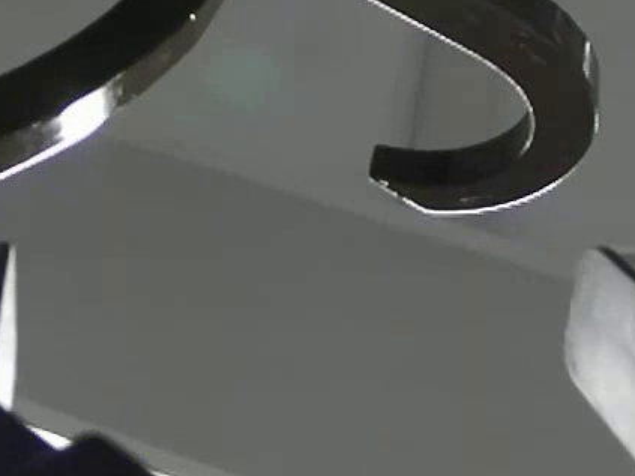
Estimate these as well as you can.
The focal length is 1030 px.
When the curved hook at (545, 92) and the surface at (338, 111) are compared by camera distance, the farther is the surface at (338, 111).
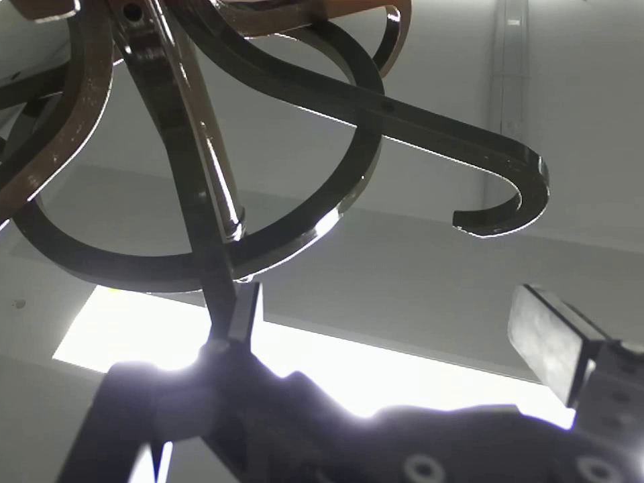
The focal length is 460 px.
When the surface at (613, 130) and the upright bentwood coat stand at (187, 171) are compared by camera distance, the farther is the surface at (613, 130).
